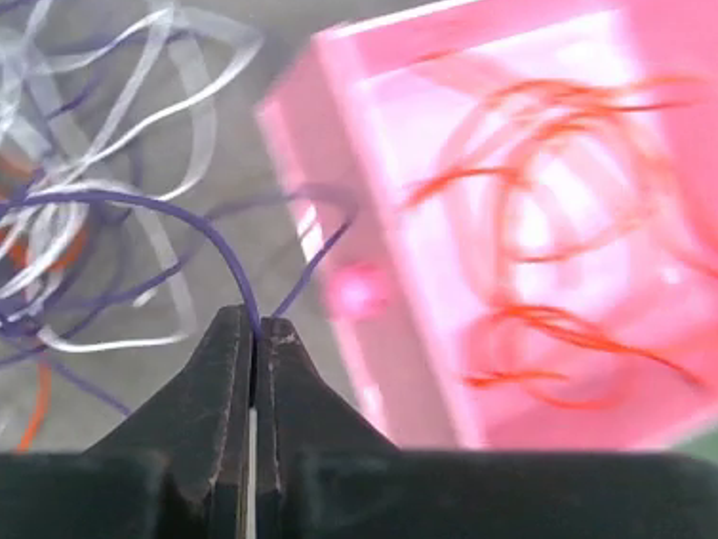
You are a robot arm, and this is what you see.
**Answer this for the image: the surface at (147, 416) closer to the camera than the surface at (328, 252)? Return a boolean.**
True

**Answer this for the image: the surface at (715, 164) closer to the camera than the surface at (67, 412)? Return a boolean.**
False

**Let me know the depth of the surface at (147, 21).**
26.0 cm.

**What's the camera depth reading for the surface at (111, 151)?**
25.2 cm.

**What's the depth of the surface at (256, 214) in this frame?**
27.1 cm.

